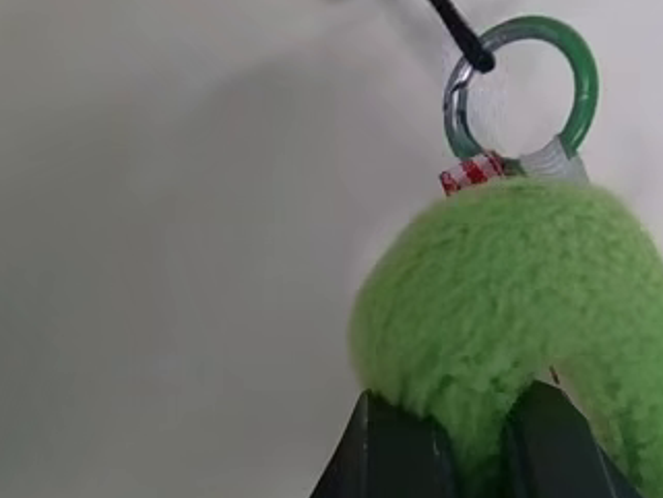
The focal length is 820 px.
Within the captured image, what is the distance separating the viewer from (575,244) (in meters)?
0.09

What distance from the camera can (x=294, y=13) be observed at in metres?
0.16

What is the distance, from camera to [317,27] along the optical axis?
16.3 centimetres

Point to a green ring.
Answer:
(519,85)

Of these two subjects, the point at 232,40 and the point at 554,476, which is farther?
the point at 232,40

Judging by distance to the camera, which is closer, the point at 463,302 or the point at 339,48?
the point at 463,302

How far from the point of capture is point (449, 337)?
81 mm

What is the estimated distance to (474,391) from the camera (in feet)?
0.26

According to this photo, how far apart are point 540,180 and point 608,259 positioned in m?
0.01

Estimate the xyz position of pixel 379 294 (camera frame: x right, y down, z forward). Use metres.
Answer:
(0.005, 0.005, 0.085)

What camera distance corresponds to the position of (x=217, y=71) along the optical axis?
0.16m

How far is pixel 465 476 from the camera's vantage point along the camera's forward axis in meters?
0.08

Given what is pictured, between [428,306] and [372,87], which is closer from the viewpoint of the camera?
[428,306]

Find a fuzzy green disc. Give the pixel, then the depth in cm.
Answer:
(579, 348), 8.6 cm

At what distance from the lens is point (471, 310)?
0.08m

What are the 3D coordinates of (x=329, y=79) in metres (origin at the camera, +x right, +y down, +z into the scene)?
(0.000, -0.032, 0.160)

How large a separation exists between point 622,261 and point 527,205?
13 millimetres
